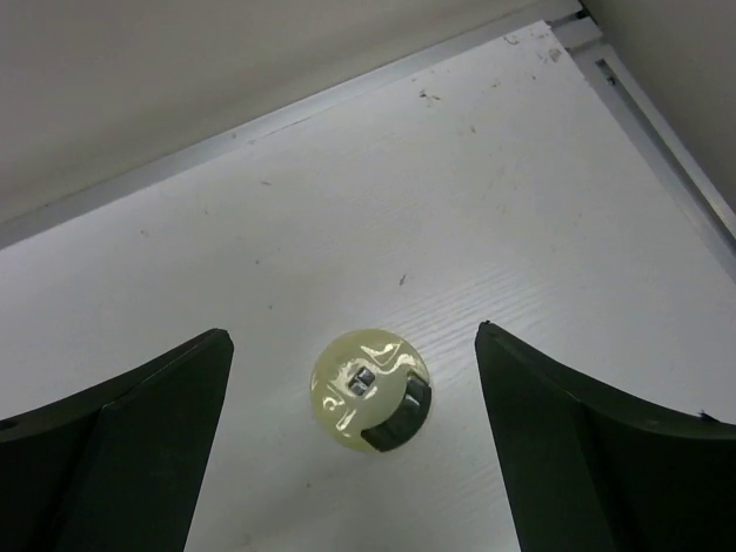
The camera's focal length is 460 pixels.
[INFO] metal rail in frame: yes
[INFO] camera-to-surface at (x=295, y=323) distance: 29.4 centimetres
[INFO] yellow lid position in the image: (x=368, y=389)
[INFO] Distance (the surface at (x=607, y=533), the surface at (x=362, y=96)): 31.9 centimetres
